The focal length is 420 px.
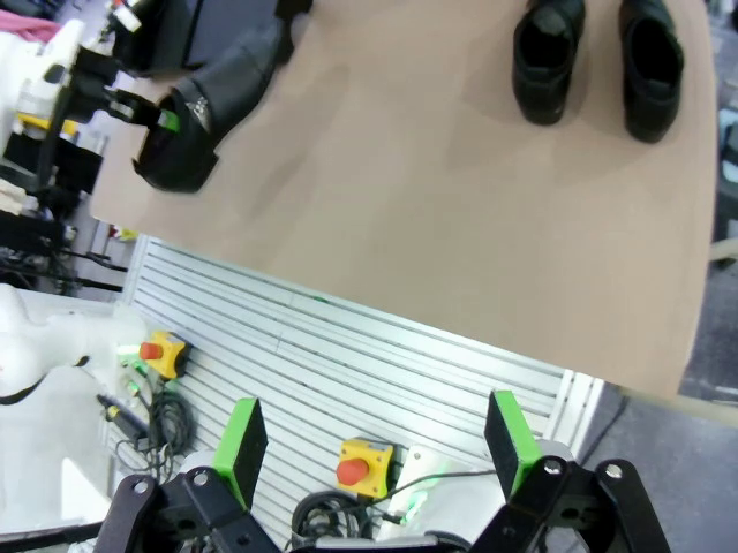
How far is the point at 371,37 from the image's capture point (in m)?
0.59

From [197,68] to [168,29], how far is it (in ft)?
0.45

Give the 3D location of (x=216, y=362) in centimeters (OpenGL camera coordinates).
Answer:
(-31.2, -15.8, -80.0)

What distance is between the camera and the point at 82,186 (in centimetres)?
173.7

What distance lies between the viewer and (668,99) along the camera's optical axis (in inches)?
12.99

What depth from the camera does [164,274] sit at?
2.955 ft

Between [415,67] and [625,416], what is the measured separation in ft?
3.83

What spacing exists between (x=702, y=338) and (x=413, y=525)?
1.16 m

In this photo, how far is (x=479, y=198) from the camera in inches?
19.46

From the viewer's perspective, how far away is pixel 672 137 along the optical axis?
39.9 cm

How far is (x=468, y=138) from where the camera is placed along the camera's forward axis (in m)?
0.51

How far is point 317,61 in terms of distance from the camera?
2.056ft

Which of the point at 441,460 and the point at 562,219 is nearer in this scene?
the point at 562,219

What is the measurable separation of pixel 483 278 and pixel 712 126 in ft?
1.22

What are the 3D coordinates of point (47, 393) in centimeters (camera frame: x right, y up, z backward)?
(-88.5, -30.0, -87.9)

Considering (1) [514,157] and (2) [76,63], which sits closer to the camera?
(2) [76,63]

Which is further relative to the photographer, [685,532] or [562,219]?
[685,532]

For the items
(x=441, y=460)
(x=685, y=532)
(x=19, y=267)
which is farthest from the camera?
(x=19, y=267)

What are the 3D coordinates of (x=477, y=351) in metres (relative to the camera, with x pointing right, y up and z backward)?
(0.159, -0.100, -0.602)

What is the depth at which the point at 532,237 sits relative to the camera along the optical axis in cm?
46.3

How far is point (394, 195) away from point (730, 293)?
1.25 m

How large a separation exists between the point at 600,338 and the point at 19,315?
3.016 feet

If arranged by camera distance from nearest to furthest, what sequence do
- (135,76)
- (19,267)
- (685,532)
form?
(135,76), (685,532), (19,267)
